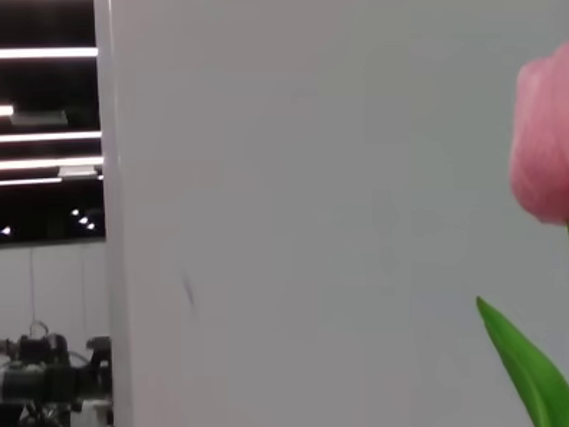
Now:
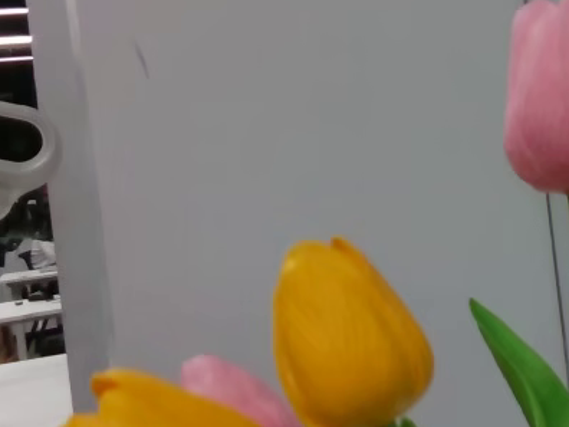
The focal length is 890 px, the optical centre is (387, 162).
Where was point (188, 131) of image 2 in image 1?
[235, 371]
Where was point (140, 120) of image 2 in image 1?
[183, 360]
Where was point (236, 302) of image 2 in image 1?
out of view
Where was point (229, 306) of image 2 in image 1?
out of view
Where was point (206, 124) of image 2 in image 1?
[254, 363]
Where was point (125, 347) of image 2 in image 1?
out of view
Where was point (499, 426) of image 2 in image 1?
out of view
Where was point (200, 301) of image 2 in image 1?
out of view
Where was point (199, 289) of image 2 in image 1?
out of view
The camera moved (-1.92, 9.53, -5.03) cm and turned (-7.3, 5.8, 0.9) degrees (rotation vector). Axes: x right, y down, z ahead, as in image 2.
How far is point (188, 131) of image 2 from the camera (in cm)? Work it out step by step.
In image 1: (235, 371)
Lens distortion: small
With the camera's turn undone = (235, 371) rotated by (7.3, -5.8, -0.9) degrees = (147, 260)
Parallax in y = 260 − 131 = 129 px
Pixels from centre = 260 − 162 = 98 px
Depth = (focal length × move down − pixels from centre × move ahead) / parallax = (890 × 9.53 − 98 × (-5.03)) / 129 = (8481.7 − (-492.94)) / 129 = 8974.64 / 129 = 69.6 cm
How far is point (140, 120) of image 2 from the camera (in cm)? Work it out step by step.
In image 1: (183, 360)
Lens distortion: small
With the camera's turn undone = (183, 360) rotated by (7.3, -5.8, -0.9) degrees = (93, 251)
Parallax in y = 251 − 120 = 131 px
Pixels from centre = 251 − 162 = 89 px
Depth = (focal length × move down − pixels from centre × move ahead) / parallax = (890 × 9.53 − 89 × (-5.03)) / 131 = (8481.7 − (-447.67)) / 131 = 8929.37 / 131 = 68.2 cm
